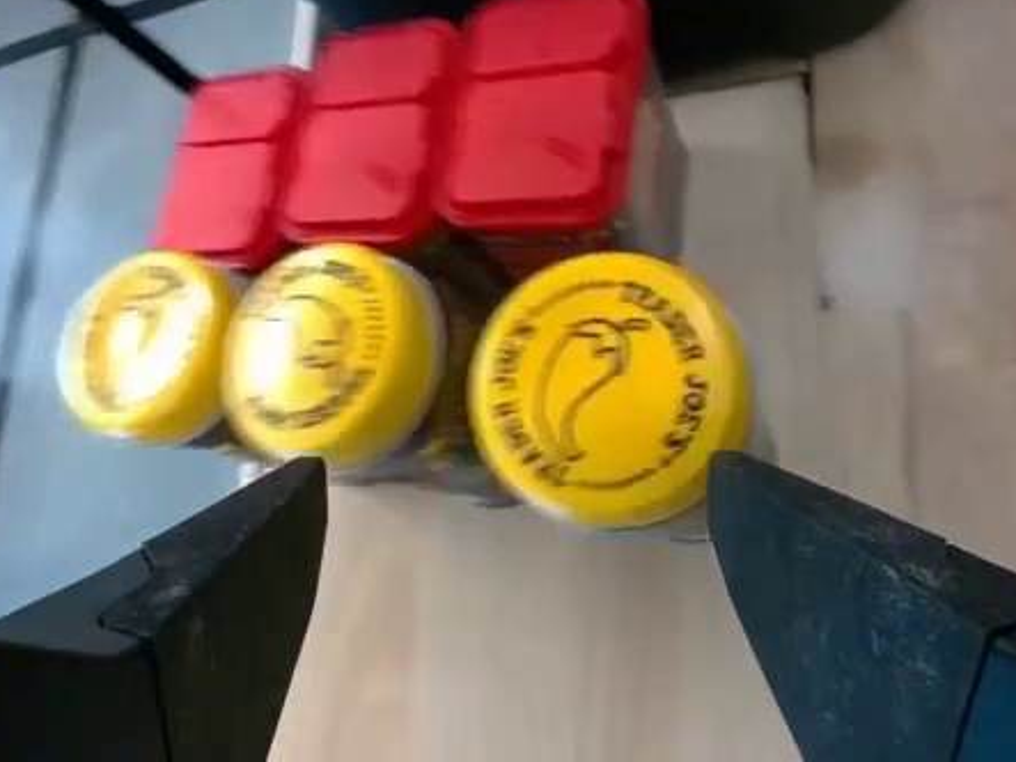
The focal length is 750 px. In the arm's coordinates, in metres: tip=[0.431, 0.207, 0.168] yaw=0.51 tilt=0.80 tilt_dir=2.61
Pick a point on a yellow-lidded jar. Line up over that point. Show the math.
Yellow-lidded jar: at (611, 379)
Where the gripper would land: (571, 501)
Offset right in the image ≈ 0.008 m
Offset up in the image ≈ 0.021 m
Image right, in the arm's axes = (cos(yaw), sin(yaw)) = (cos(0.51), sin(0.51)) = (0.873, 0.488)
Image up, in the arm's axes = (-sin(yaw), cos(yaw)) = (-0.488, 0.873)
Move = offset right × image right + offset up × image up = 0.008 × (0.873, 0.488) + 0.021 × (-0.488, 0.873) = (-0.003, 0.022) m
Goal = tip + move = (0.431, 0.207) + (-0.003, 0.022) = (0.428, 0.229) m
Distance to move = √((-0.003)² + 0.022²) = 0.022 m
Lined up already (within 0.02 m)? 0.022 ≥ 0.02, so no
